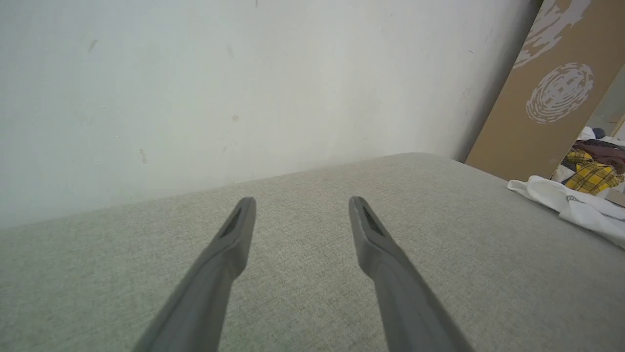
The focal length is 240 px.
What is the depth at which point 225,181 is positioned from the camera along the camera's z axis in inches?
16.08

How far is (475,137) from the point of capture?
1.00m

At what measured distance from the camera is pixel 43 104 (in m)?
0.24

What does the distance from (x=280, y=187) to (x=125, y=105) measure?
209mm

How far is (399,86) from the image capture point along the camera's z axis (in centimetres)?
56.7

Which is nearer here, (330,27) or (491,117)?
(330,27)

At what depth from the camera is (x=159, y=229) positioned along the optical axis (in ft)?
0.65

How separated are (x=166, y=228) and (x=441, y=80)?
2.406 feet

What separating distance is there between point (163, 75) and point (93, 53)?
6.8 centimetres

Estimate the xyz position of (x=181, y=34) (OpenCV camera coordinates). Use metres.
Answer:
(-0.152, -0.161, 0.279)

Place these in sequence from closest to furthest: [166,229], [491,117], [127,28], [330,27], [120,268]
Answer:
[120,268]
[166,229]
[127,28]
[330,27]
[491,117]

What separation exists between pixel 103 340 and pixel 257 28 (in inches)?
13.80

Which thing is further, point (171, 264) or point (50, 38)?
point (50, 38)

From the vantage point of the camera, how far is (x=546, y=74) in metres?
0.62

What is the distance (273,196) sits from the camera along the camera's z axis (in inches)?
10.27

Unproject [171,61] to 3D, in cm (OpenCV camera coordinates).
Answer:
(-16.8, -13.2, 28.6)

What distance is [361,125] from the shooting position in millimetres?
554

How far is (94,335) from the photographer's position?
0.374ft

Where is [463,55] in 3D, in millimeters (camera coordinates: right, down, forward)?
(437, -327, 668)

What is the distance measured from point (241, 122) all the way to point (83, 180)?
0.21 meters

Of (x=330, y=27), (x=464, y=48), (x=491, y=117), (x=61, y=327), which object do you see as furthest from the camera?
(x=491, y=117)

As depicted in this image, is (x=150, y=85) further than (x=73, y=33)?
Yes

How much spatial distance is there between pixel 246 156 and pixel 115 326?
31.1 cm
